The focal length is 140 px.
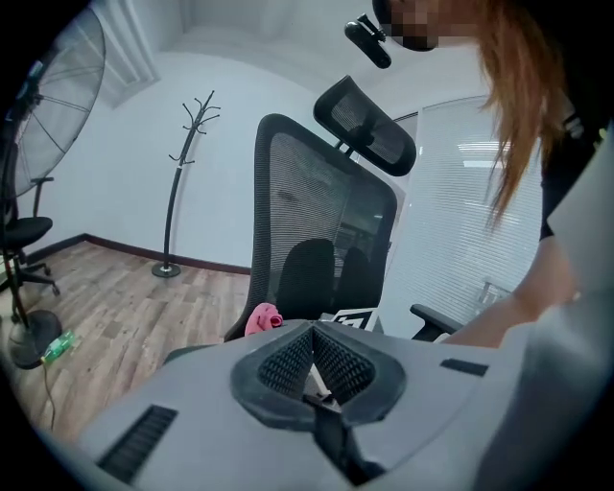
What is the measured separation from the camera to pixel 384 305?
3.758 ft

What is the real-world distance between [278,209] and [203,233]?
58.00 inches

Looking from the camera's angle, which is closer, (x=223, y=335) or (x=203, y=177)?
(x=223, y=335)

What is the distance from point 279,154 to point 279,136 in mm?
49

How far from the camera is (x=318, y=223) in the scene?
1.134 ft

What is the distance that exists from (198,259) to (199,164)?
0.998 metres

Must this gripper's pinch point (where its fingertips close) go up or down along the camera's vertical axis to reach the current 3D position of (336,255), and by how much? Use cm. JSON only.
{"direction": "up", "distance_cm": 3.3}

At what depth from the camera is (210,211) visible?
4.255 ft

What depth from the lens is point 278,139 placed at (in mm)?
283

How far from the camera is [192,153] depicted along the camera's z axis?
1.043m

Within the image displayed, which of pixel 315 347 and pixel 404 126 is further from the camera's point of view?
pixel 404 126

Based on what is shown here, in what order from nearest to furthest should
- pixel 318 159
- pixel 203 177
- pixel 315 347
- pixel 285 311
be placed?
pixel 315 347 → pixel 285 311 → pixel 318 159 → pixel 203 177

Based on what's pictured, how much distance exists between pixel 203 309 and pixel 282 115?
47.82 inches

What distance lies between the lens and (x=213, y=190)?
4.091ft

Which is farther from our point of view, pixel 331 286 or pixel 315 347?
pixel 331 286

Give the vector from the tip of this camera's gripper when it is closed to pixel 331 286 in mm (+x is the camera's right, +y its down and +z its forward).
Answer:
(51, 46, 252)

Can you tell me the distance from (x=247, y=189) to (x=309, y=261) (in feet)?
4.552

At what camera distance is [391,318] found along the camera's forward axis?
3.468ft

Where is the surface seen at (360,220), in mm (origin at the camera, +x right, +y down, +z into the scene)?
(158, -85, 426)

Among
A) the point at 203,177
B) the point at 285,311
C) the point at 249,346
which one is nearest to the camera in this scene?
the point at 249,346

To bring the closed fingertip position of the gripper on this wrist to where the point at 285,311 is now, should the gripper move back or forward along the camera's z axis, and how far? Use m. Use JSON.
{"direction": "forward", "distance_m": 0.184}

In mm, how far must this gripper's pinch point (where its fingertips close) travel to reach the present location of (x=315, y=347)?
26

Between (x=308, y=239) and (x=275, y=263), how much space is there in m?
0.093

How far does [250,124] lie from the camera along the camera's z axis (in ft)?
3.862

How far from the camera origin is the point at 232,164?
4.077 feet

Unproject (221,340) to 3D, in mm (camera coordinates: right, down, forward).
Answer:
(-523, 558, 702)

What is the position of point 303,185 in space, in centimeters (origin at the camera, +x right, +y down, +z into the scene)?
(-1.2, -14.8, 32.7)
